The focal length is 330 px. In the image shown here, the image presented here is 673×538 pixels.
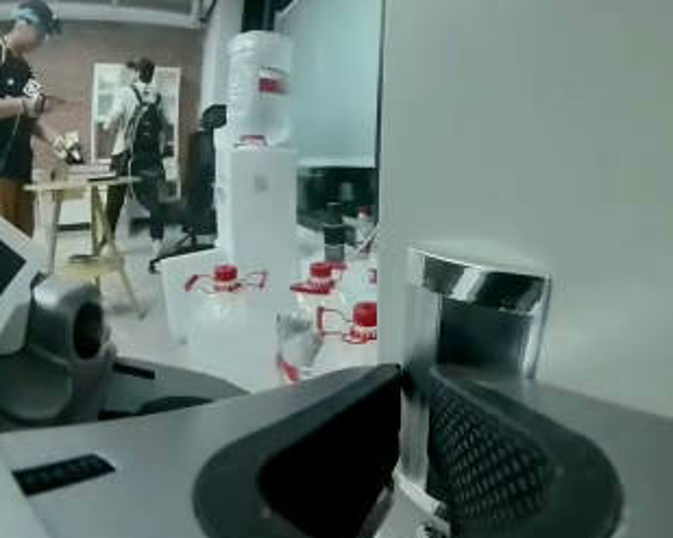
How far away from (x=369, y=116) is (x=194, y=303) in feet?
3.681

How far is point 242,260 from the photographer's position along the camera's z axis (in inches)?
55.30

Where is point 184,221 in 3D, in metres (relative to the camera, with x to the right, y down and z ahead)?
(-1.085, -0.307, 2.311)

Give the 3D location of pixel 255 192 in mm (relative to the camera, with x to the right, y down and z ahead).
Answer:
(-331, -298, 1323)

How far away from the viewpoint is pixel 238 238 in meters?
1.360

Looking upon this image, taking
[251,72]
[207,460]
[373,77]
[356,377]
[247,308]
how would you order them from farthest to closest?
[373,77], [251,72], [247,308], [356,377], [207,460]

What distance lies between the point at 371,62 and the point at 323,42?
60.4 centimetres

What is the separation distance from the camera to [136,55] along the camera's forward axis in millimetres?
3306

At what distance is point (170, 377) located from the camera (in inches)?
5.41

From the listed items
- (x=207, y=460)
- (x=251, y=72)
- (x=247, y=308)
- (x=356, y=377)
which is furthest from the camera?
(x=251, y=72)

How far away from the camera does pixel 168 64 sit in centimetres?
351.7

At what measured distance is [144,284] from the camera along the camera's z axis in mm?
2201

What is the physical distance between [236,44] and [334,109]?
2.304 feet

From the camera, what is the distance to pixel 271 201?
53.71 inches

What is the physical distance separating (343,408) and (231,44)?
61.01 inches

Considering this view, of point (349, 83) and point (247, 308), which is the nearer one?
point (247, 308)

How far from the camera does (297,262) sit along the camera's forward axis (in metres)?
1.517

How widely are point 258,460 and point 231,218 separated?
1337 millimetres

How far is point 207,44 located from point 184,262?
3343 mm

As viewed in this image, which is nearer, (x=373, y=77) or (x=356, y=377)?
(x=356, y=377)

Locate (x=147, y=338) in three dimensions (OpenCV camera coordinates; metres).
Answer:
(-0.873, 0.337, 1.505)

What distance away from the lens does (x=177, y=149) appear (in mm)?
3933

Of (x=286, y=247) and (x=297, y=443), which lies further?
(x=286, y=247)
